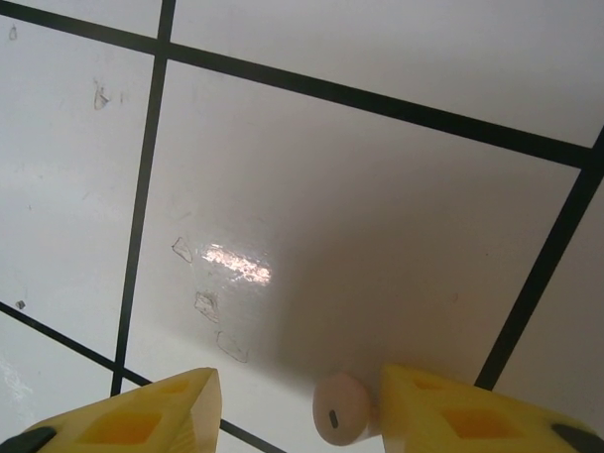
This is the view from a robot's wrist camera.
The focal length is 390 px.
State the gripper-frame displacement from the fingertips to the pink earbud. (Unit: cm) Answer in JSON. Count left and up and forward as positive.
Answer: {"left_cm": -1.0, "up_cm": -0.9, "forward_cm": 0.1}
